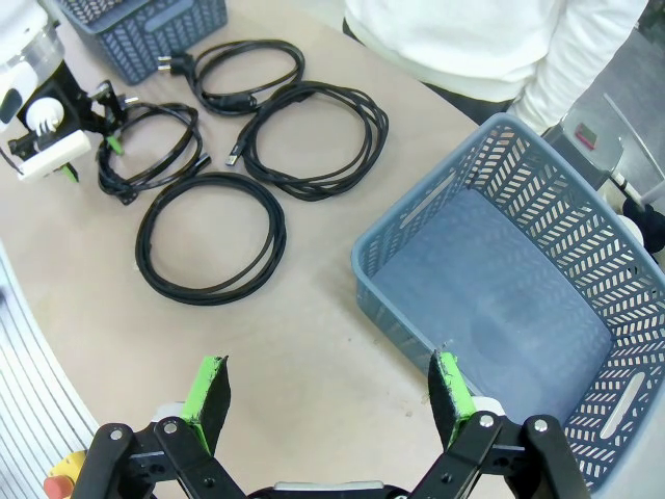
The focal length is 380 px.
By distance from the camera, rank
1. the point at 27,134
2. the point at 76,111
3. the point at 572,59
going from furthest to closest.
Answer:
1. the point at 572,59
2. the point at 76,111
3. the point at 27,134

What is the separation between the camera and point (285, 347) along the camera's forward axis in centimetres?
37.3

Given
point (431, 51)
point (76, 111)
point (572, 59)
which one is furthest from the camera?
point (431, 51)

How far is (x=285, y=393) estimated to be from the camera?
1.176 feet

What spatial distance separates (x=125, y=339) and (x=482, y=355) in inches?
15.39

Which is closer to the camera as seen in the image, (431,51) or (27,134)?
(27,134)

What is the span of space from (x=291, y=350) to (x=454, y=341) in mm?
170

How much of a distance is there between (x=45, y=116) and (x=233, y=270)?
0.842 feet

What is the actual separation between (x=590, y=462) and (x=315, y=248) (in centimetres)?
36.0

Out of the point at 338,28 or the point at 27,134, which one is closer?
the point at 27,134

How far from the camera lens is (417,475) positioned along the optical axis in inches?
13.12

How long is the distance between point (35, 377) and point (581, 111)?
1.712 meters

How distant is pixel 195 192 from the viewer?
0.425m

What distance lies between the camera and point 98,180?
430mm

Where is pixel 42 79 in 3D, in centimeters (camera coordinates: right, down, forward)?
(-27.4, -16.7, 24.9)

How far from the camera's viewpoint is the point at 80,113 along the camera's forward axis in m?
0.323

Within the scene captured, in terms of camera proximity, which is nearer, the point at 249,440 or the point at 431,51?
the point at 249,440

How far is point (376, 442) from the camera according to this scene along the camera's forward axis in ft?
1.131

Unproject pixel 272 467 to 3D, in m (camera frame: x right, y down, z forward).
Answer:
(-0.060, 0.210, 0.334)

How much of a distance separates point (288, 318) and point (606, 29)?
0.492m

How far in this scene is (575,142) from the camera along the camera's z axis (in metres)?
1.058

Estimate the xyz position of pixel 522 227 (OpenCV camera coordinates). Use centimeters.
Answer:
(22.3, -3.6, 40.6)

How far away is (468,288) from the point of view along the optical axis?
39.1cm
